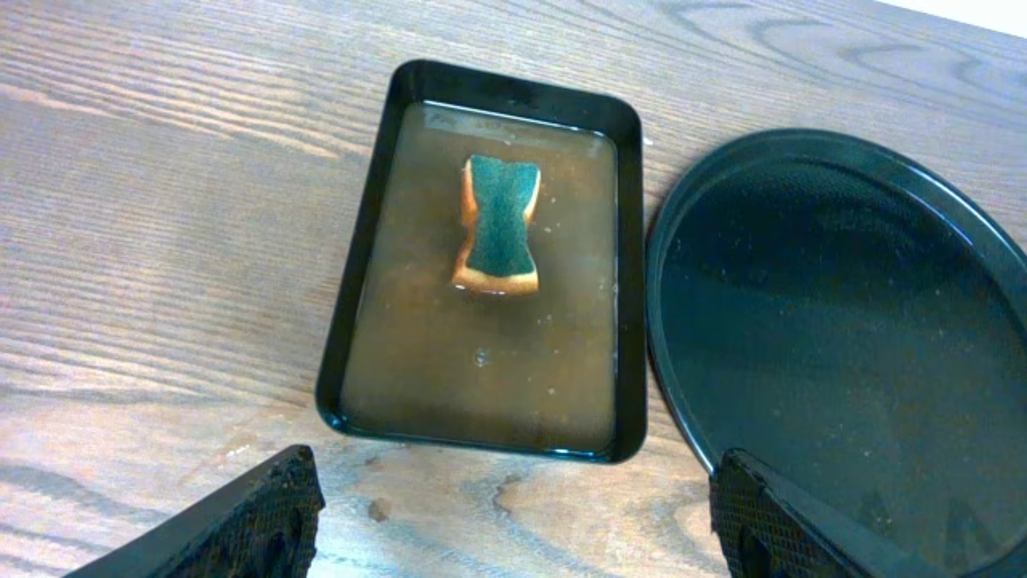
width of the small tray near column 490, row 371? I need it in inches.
7.6
